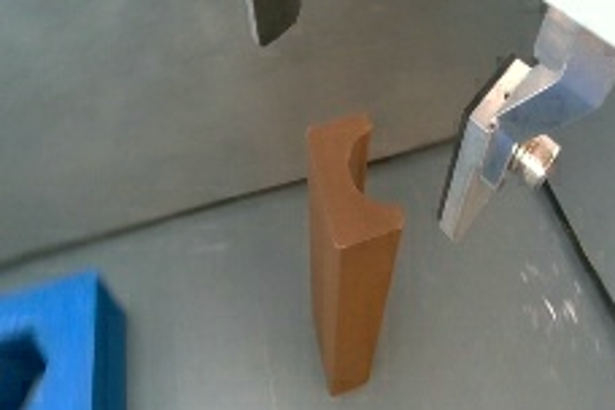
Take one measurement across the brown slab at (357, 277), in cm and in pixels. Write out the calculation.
Physical span ≈ 14.9 cm
Opposite edges: (353, 117), (360, 384)
Span in pixels = √((360 - 353)² + (384 - 117)²) = 267 px
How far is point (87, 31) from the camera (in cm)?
29.8
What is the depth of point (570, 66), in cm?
9.3
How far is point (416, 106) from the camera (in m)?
0.36
